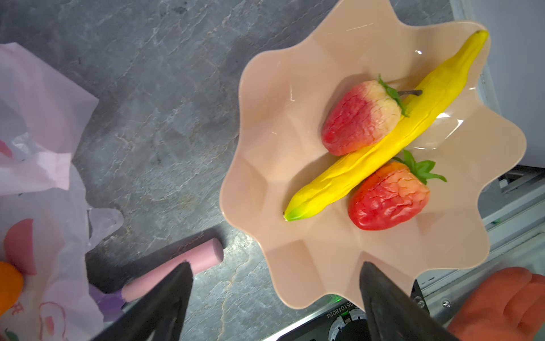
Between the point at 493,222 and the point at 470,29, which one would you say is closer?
the point at 470,29

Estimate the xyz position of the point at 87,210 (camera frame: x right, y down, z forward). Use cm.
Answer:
(-19.4, 4.4, 19.9)

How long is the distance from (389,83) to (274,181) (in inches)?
5.60

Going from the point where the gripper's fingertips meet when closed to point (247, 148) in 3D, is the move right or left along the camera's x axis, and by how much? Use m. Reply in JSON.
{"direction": "left", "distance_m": 0.024}

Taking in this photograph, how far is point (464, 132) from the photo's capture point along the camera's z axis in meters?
0.182

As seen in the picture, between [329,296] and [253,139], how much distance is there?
0.216m

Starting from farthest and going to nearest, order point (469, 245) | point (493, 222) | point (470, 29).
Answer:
point (493, 222) → point (469, 245) → point (470, 29)

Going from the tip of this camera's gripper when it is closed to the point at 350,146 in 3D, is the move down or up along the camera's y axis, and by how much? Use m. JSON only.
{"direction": "up", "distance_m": 0.068}

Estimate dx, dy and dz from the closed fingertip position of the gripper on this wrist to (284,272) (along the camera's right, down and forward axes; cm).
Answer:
(0.9, 4.0, 7.9)

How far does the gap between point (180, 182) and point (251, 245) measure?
106 millimetres

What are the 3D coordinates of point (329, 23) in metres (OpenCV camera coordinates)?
(0.043, -0.103, 0.148)

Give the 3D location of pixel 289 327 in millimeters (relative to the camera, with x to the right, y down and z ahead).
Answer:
(20, 195, 248)

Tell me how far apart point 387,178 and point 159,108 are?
239mm

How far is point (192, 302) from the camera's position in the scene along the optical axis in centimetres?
23.2

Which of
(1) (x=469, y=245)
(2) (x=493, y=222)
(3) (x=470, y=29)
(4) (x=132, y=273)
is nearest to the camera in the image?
(3) (x=470, y=29)

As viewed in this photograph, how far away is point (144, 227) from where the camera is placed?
21.5cm

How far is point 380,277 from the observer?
0.081 meters

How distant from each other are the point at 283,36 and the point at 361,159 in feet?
0.476

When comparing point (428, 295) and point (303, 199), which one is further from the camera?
point (428, 295)

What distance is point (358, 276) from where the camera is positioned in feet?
0.670

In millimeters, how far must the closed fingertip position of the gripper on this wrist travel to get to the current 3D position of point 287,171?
122

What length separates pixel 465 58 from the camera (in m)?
0.142

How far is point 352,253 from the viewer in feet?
0.692

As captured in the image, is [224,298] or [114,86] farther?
[224,298]

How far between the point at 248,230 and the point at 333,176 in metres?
0.095

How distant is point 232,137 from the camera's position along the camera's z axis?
21.2 cm

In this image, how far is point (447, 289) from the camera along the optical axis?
0.260 m
